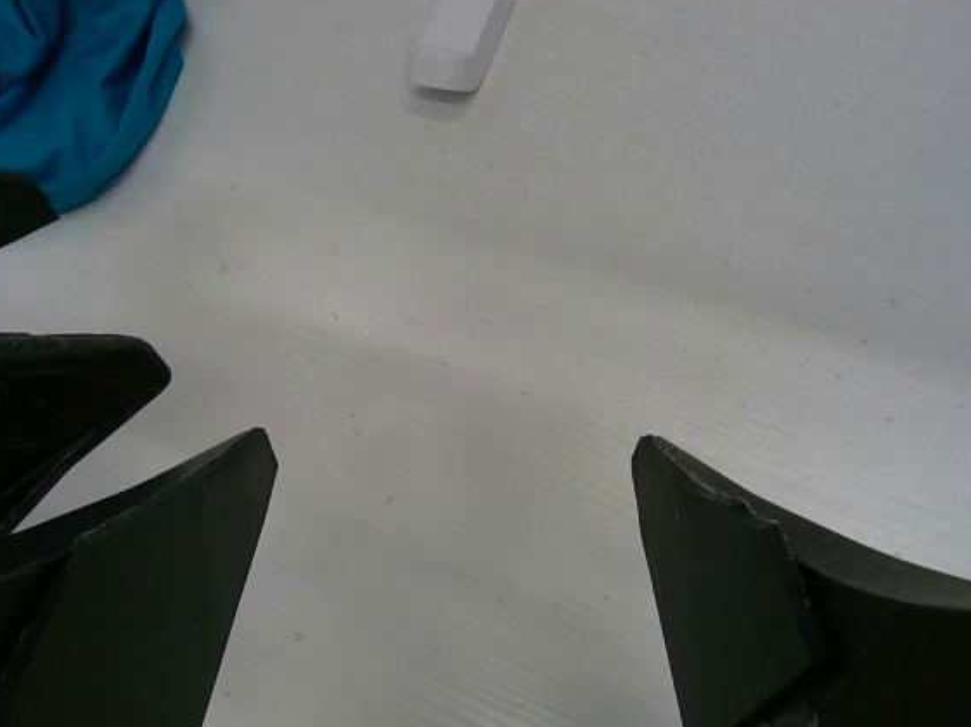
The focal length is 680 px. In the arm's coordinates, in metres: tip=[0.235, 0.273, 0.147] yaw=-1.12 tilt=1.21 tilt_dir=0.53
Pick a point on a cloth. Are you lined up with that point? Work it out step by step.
Cloth: at (54, 63)
Spot straight below the gripper: (535, 518)
Error right in the image ~ -0.270 m
Error up in the image ~ 0.259 m
Image right, in the arm's axes = (cos(yaw), sin(yaw)) = (cos(-1.12), sin(-1.12)) = (0.436, -0.900)
Image up, in the arm's axes = (-sin(yaw), cos(yaw)) = (0.900, 0.436)
Move = error right * image right + error up * image up = -0.270 * (0.436, -0.900) + 0.259 * (0.900, 0.436) = (0.115, 0.356) m
New position = tip + move = (0.235, 0.273) + (0.115, 0.356) = (0.350, 0.629) m
Distance to move = sqrt(0.115**2 + 0.356**2) = 0.374 m
Lined up (within 0.02 m)? 0.374 >= 0.02, so no
